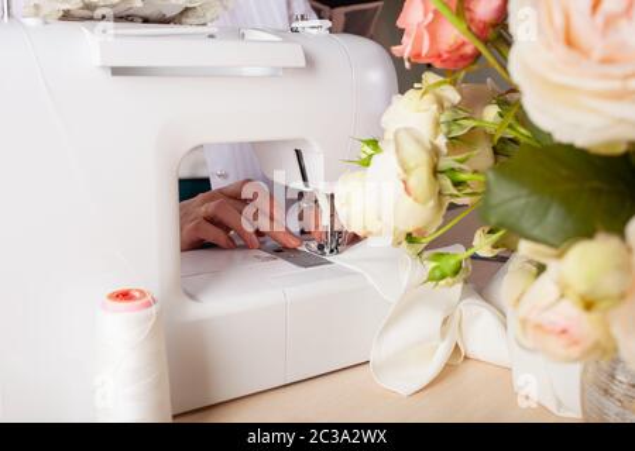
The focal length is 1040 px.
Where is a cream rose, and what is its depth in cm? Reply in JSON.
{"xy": [394, 190], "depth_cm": 63.4}
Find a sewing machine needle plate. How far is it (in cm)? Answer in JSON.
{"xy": [295, 255], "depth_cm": 98.8}
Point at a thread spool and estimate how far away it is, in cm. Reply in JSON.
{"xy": [131, 360], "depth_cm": 77.4}
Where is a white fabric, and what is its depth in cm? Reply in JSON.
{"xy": [453, 333], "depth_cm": 91.7}
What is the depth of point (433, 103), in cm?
65.7
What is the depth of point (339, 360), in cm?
93.0
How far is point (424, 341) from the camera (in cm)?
90.9
